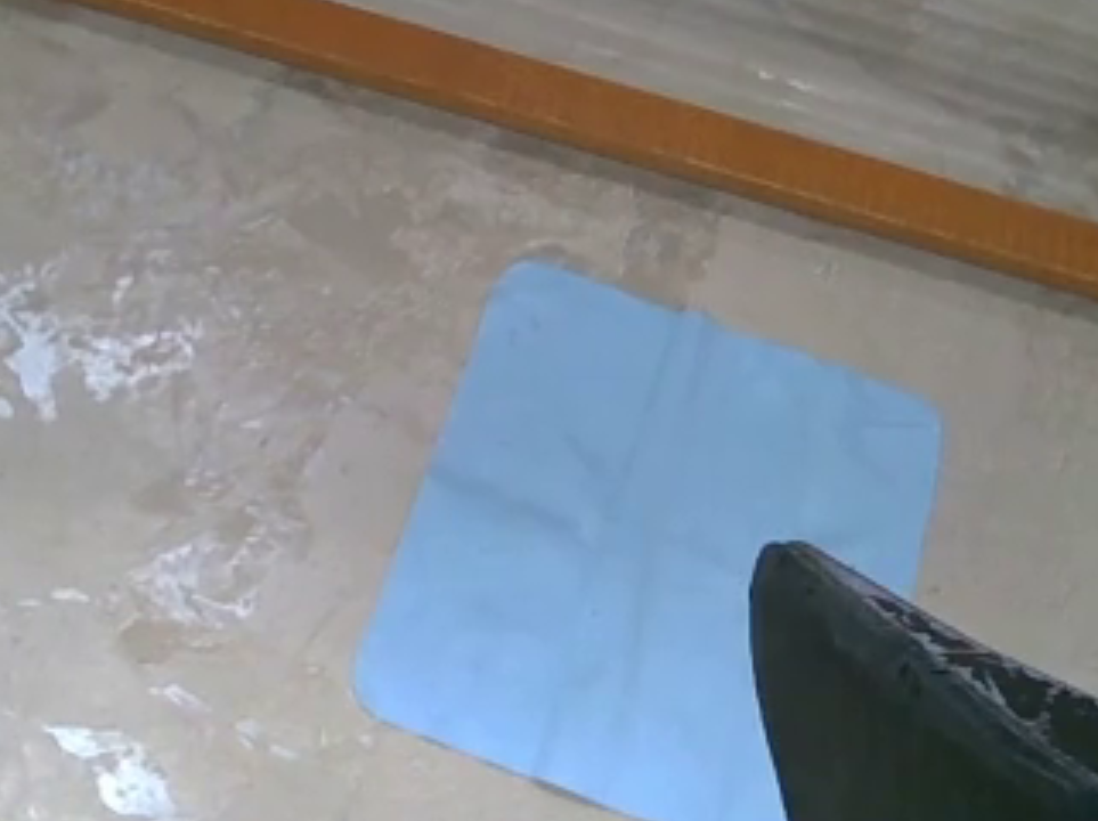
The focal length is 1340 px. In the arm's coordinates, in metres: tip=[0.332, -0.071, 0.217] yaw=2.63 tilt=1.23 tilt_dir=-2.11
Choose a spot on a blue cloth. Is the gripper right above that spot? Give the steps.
Blue cloth: pixel (648, 545)
Where the gripper would land: (314, 759)
Offset right in the picture ≈ 0.087 m
Offset up in the picture ≈ 0.056 m
Picture right, in the arm's axes = (cos(yaw), sin(yaw)) = (cos(2.63), sin(2.63)) = (-0.872, 0.490)
Picture up, in the arm's axes = (-sin(yaw), cos(yaw)) = (-0.490, -0.872)
Move = offset right × picture right + offset up × picture up = 0.087 × (-0.872, 0.490) + 0.056 × (-0.490, -0.872) = (-0.103, -0.006) m
Target = tip + move = (0.332, -0.071) + (-0.103, -0.006) = (0.229, -0.077) m
Length of the move = √((-0.103)² + (-0.006)²) = 0.103 m
Lined up (within 0.02 m)? 0.103 ≥ 0.02, so no
